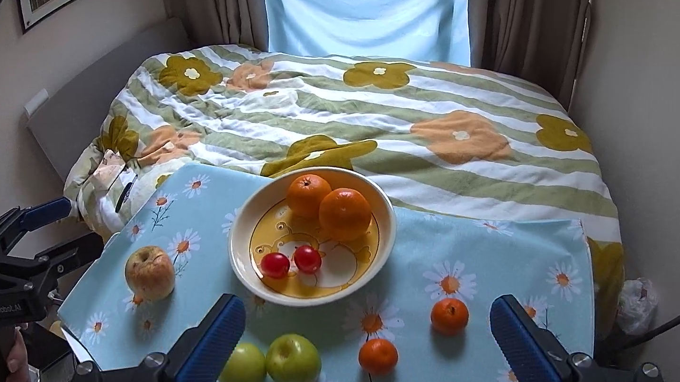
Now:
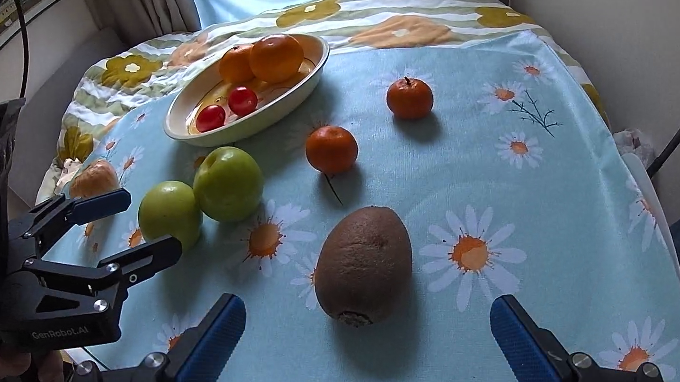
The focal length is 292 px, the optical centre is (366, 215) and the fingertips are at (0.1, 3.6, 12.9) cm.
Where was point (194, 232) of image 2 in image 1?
out of view
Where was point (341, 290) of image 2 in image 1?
out of view
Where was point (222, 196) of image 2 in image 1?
[289, 379]
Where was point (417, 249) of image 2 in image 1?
out of view
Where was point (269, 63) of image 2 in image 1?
[337, 226]
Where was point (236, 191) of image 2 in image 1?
[300, 378]
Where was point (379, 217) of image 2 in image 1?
out of view
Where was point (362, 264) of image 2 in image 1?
out of view
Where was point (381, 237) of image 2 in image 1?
out of view
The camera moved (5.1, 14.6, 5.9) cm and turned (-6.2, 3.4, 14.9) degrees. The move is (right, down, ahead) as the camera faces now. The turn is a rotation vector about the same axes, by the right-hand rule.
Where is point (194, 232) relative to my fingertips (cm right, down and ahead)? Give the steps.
Same point in image 1: out of view, so can't triangulate
Depth by eye ~ 18.3 cm
Right of the camera ~ -12.3 cm
Down from the camera ~ 1.2 cm
Offset = (right, down, depth) - fingertips = (-12.3, 1.2, 18.3) - (0.1, 3.6, 12.9) = (-12.4, -2.4, 5.4) cm
Between the fingers? no
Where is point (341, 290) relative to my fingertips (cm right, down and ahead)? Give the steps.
Same point in image 1: out of view, so can't triangulate
Depth by eye ~ 13.1 cm
Right of the camera = (x - centre x) * depth / focal length = (341 - 366) * 13.1 / 292 = -1.1 cm
Down from the camera = (y - centre y) * depth / focal length = (290 - 215) * 13.1 / 292 = 3.4 cm
Offset = (right, down, depth) - fingertips = (-1.1, 3.4, 13.1) - (0.1, 3.6, 12.9) = (-1.2, -0.2, 0.2) cm
Between the fingers? yes
